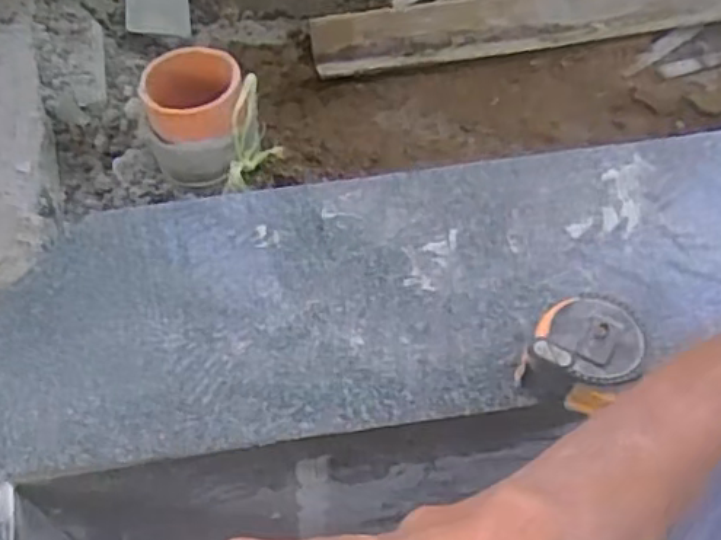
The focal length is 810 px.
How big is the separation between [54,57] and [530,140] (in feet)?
1.58

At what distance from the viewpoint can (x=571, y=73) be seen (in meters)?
0.88

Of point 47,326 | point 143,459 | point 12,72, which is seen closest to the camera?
point 143,459

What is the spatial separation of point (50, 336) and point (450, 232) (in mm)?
300

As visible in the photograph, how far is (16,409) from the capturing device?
20.17 inches

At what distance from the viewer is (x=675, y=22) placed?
91.2 centimetres

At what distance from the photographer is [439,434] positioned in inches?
21.33

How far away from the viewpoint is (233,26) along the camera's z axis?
94.6 centimetres

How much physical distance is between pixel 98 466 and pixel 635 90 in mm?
656

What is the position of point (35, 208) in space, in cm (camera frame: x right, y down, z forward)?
(-27.3, -5.2, 66.1)

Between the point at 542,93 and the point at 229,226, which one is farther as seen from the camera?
the point at 542,93

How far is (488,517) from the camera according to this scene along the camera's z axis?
0.35m

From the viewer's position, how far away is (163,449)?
499 mm

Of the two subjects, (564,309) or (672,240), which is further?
(672,240)

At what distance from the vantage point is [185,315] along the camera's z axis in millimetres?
560

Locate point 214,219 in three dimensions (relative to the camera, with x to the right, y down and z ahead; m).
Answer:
(-0.111, -0.039, 0.613)

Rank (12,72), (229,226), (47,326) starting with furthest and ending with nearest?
(12,72)
(229,226)
(47,326)

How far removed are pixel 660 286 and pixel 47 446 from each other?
43.1 centimetres

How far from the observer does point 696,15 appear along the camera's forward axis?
91.7 centimetres

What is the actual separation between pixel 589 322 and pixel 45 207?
44.3 centimetres

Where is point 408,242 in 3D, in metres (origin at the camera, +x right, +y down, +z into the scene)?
(0.035, -0.020, 0.608)

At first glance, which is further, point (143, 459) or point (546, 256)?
point (546, 256)

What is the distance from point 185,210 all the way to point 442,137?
12.22 inches
